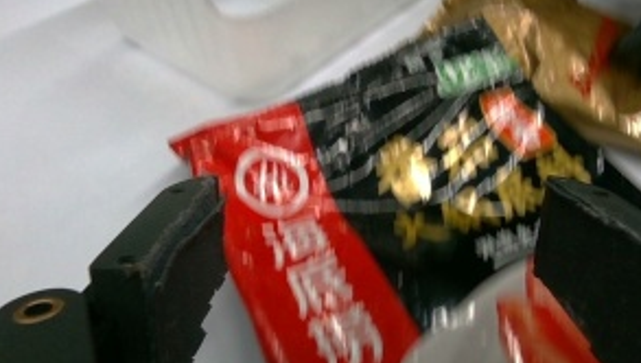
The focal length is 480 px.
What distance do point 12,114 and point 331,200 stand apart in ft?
0.60

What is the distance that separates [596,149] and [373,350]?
11.6cm

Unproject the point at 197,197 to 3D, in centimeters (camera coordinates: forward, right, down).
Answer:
(8.4, -2.1, 0.3)

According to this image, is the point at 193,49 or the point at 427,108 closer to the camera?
the point at 427,108

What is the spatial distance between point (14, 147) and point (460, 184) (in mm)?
205

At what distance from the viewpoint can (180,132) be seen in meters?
0.23

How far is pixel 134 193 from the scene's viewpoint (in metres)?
0.21

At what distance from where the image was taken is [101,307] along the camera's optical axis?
0.214ft

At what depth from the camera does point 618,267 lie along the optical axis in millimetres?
66

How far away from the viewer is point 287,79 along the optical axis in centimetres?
23.9

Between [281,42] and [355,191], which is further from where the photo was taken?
[281,42]

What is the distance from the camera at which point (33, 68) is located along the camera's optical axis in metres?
0.27

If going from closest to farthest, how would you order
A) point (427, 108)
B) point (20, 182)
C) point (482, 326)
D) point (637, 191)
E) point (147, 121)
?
point (482, 326)
point (637, 191)
point (427, 108)
point (20, 182)
point (147, 121)

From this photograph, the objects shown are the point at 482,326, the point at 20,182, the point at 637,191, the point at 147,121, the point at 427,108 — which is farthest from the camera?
the point at 147,121

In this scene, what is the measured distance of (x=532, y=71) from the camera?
213mm

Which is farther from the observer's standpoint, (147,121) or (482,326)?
(147,121)

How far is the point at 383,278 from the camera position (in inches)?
5.53

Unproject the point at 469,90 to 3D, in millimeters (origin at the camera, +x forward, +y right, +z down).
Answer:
(192, 61, -37)

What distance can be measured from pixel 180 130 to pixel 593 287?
0.20 meters

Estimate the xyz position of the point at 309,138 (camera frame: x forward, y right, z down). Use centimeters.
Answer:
(18.0, -0.4, -1.6)

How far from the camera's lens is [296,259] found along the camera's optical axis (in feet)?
0.49

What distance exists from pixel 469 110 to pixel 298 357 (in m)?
0.12

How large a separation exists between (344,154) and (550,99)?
101 mm
